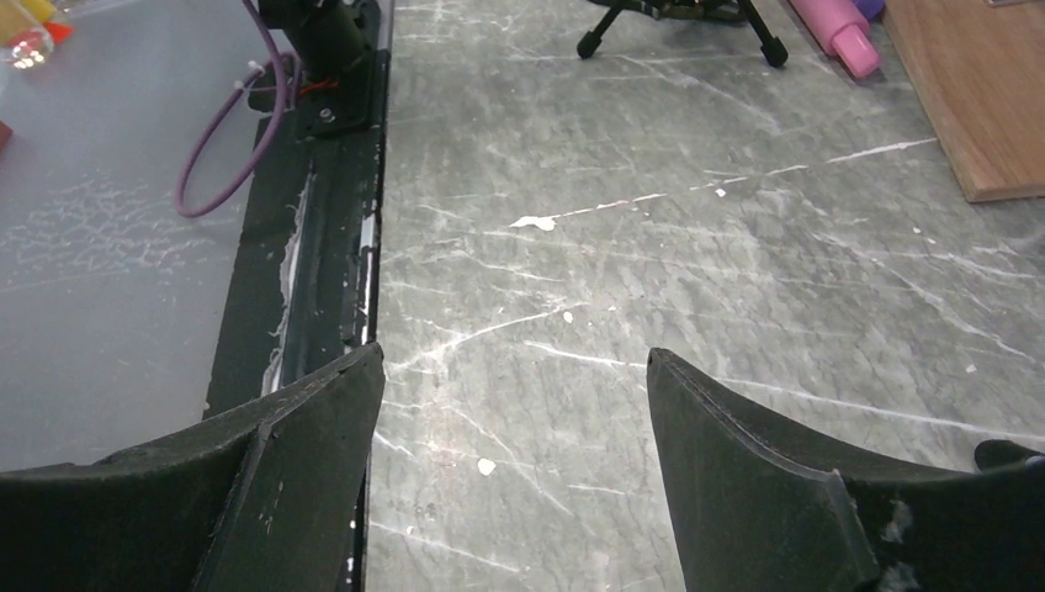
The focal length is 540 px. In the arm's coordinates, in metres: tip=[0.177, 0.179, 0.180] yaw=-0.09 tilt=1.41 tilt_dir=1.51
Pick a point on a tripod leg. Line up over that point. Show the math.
Tripod leg: pixel (589, 43)
Going straight down, the gripper lands at: (579, 486)
Offset right in the image ≈ 0.026 m
Offset up in the image ≈ 0.370 m
Image right, in the arm's axes = (cos(yaw), sin(yaw)) = (cos(-0.09), sin(-0.09)) = (0.996, -0.090)
Image up, in the arm's axes = (-sin(yaw), cos(yaw)) = (0.090, 0.996)
Move = offset right × image right + offset up × image up = 0.026 × (0.996, -0.090) + 0.370 × (0.090, 0.996) = (0.059, 0.366) m
New position = tip + move = (0.177, 0.179) + (0.059, 0.366) = (0.236, 0.545) m
Length of the move = √(0.059² + 0.366²) = 0.371 m
Lined up already (within 0.02 m)? 0.371 ≥ 0.02, so no
